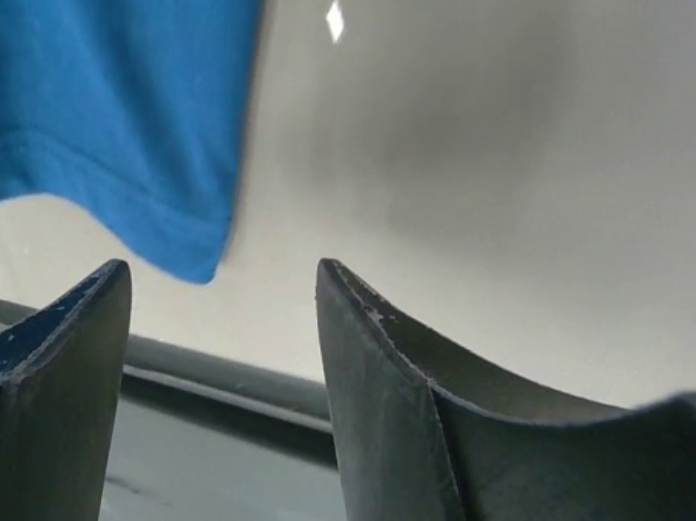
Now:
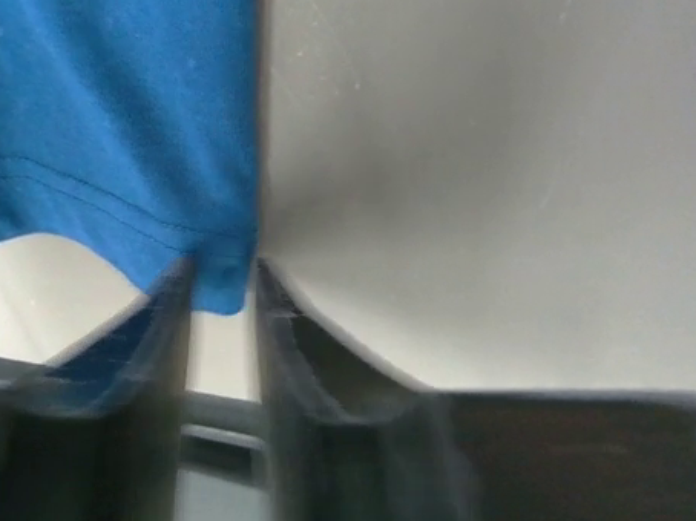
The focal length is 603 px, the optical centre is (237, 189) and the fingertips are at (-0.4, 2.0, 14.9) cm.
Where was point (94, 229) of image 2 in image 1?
[96, 197]
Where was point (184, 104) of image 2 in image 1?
[187, 110]
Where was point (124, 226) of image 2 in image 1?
[123, 198]
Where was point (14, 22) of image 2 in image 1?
[52, 19]
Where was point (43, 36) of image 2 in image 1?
[76, 35]
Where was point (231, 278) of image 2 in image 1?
[207, 254]
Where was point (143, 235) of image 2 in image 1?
[139, 208]
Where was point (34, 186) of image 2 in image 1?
[48, 155]
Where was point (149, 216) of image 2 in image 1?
[145, 194]
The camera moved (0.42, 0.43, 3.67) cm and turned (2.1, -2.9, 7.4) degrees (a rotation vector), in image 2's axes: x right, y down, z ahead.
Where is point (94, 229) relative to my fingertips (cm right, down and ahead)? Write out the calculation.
Same point in image 1: (96, 197)
Lens distortion: small
Corrected for the turn = (96, 197) rotated by (-2.1, 2.9, -7.4) degrees = (131, 235)
Disparity in x = 131 − 94 = 37 px
Pixels from centre = 131 − 237 = -106 px
Depth = (focal length × move right − pixels from centre × move ahead) ÷ disparity = (603 × 0.42 − (-106) × 3.67) ÷ 37 = (253.26 − (-389.02)) ÷ 37 = 642.28 ÷ 37 = 17.4 cm
Right of the camera = (x − centre x) × depth ÷ focal length = (94 − 237) × 17.4 ÷ 603 = -4.1 cm
Down from the camera = (y − centre y) × depth ÷ focal length = (229 − 189) × 17.4 ÷ 603 = 1.2 cm
Offset = (right, down, depth) − fingertips = (-4.1, 1.2, 17.4) − (-0.4, 2.0, 14.9) = (-3.7, -0.8, 2.5) cm
Would the fingertips close on that exact spot? no
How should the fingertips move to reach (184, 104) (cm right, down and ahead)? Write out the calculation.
Same point in image 1: (187, 110)
Lens distortion: small
Corrected for the turn = (187, 110) rotated by (-2.1, 2.9, -7.4) degrees = (209, 138)
Disparity in y = 138 − 104 = 34 px
Pixels from centre = 138 − 189 = -51 px
Depth = (focal length × move down − pixels from centre × move ahead) ÷ disparity = (603 × 0.43 − (-51) × 3.67) ÷ 34 = (259.29 − (-187.17)) ÷ 34 = 446.46 ÷ 34 = 13.1 cm
Right of the camera = (x − centre x) × depth ÷ focal length = (184 − 237) × 13.1 ÷ 603 = -1.2 cm
Down from the camera = (y − centre y) × depth ÷ focal length = (104 − 189) × 13.1 ÷ 603 = -1.8 cm
Offset = (right, down, depth) − fingertips = (-1.2, -1.8, 13.1) − (-0.4, 2.0, 14.9) = (-0.8, -3.8, -1.8) cm
Would the fingertips close on that exact spot? no
